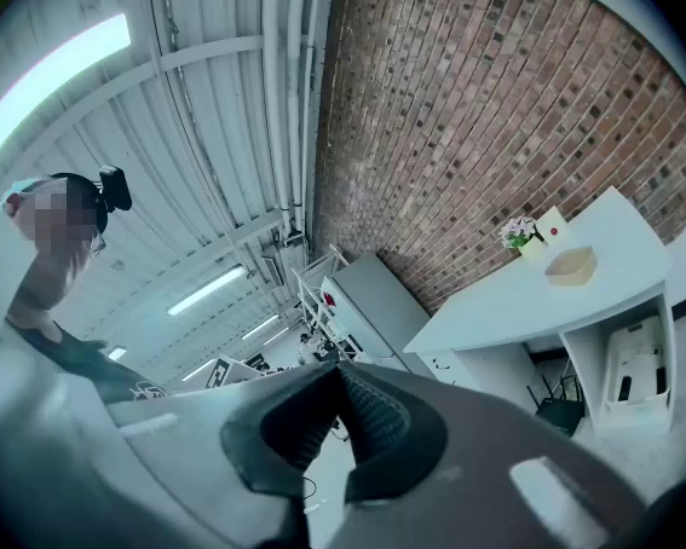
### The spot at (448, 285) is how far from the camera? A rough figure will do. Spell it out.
One hundred twenty-four centimetres

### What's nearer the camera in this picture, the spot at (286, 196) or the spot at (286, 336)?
The spot at (286, 196)

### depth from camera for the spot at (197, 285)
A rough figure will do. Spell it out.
Two hundred twenty-seven centimetres

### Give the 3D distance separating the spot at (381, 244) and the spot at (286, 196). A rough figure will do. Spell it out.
One hundred seven centimetres

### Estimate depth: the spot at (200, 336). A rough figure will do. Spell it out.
Three hundred twenty-one centimetres

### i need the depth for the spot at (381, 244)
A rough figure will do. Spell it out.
One hundred sixty-one centimetres

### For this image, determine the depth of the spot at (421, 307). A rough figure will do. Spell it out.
One hundred fifty-two centimetres

